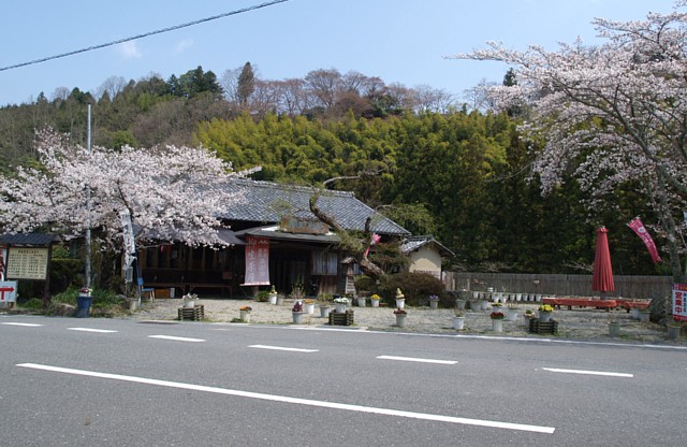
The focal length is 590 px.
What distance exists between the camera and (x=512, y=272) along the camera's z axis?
32.4 metres

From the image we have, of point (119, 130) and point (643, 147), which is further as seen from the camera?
point (119, 130)

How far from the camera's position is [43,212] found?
767 inches

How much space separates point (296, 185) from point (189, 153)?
4362 mm

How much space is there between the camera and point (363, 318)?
53.3 feet

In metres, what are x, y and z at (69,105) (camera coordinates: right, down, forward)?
(-24.72, -10.59, 53.31)

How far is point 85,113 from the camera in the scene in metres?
50.8

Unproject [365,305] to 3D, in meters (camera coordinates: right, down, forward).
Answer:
(0.75, 2.82, 20.30)

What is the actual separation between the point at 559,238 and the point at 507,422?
28049 mm

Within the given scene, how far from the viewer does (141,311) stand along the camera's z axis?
17688mm

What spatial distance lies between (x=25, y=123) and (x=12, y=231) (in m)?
29.2

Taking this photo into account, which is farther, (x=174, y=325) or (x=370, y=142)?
(x=370, y=142)

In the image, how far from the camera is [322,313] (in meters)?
16.6

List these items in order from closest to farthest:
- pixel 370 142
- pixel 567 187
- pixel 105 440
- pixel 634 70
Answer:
pixel 105 440, pixel 634 70, pixel 567 187, pixel 370 142

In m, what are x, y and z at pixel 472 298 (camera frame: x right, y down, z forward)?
(5.21, 3.00, 23.81)

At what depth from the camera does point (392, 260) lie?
22.6 meters

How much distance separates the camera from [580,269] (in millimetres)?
30375

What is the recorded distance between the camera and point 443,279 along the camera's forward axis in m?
31.5

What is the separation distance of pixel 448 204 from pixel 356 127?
539 inches

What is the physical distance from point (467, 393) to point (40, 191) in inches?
701

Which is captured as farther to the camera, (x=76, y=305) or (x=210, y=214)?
(x=210, y=214)

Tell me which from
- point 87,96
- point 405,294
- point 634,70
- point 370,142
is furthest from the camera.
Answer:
point 87,96

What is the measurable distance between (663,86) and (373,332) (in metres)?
8.56
